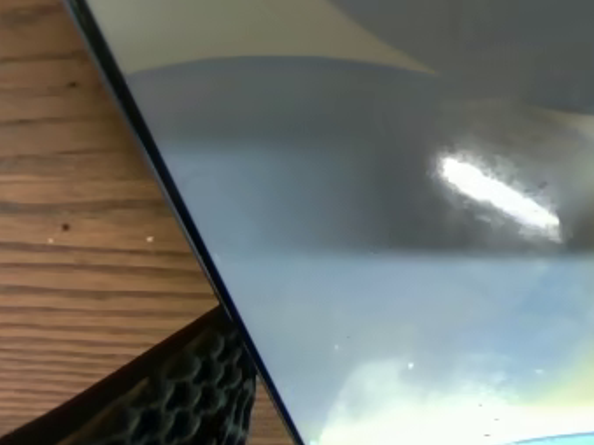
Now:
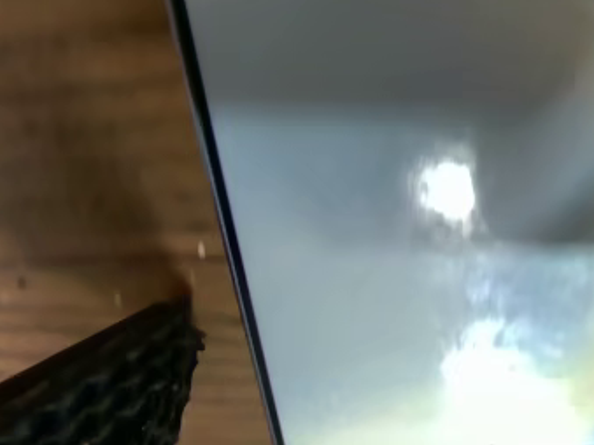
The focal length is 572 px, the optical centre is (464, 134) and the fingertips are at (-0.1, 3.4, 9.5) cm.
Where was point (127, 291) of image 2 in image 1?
[158, 234]
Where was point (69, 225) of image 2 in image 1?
[106, 173]
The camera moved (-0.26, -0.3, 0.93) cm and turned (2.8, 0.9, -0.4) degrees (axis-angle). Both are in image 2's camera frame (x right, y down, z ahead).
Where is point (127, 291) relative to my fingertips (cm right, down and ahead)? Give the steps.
In image 1: (158, 234)
Lens distortion: small
With the camera's turn undone = (158, 234) rotated by (-2.8, -0.9, 0.4) degrees = (142, 262)
Disparity in y = 262 - 291 = -29 px
Pixels from centre = 262 - 134 = 128 px
Depth = (focal length * move down - pixels from centre * move ahead) / disparity = (572 * (-0.3) - 128 * 0.93) / (-29) = (-171.6 - 119.04) / (-29) = -290.64 / (-29) = 10.0 cm
Right of the camera = (x - centre x) * depth / focal length = (127 - 464) * 10.0 / 572 = -5.9 cm
Down from the camera = (y - centre y) * depth / focal length = (291 - 134) * 10.0 / 572 = 2.7 cm
Offset = (right, down, depth) - fingertips = (-5.9, 2.7, 10.0) - (-0.1, 3.4, 9.5) = (-5.8, -0.7, 0.5) cm
Between the fingers? no
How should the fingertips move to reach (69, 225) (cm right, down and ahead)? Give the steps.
In image 1: (106, 173)
Lens distortion: small
With the camera's turn undone = (106, 173) rotated by (-2.8, -0.9, 0.4) degrees = (91, 199)
Disparity in y = 199 - 225 = -26 px
Pixels from centre = 199 - 134 = 65 px
Depth = (focal length * move down - pixels from centre * move ahead) / disparity = (572 * (-0.3) - 65 * 0.93) / (-26) = (-171.6 - 60.45) / (-26) = -232.05 / (-26) = 8.9 cm
Right of the camera = (x - centre x) * depth / focal length = (69 - 464) * 8.9 / 572 = -6.1 cm
Down from the camera = (y - centre y) * depth / focal length = (225 - 134) * 8.9 / 572 = 1.4 cm
Offset = (right, down, depth) - fingertips = (-6.1, 1.4, 8.9) - (-0.1, 3.4, 9.5) = (-6.0, -2.0, -0.6) cm
Between the fingers? no
